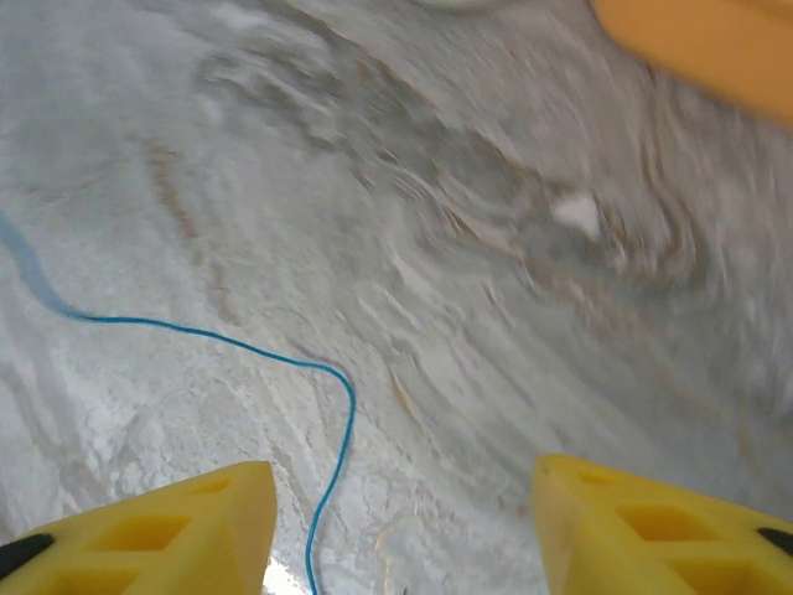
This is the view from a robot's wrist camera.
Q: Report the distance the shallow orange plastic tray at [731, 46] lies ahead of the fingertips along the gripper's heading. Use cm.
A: ~13.4 cm
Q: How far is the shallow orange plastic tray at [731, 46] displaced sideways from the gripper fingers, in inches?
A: Right: 4.9 in
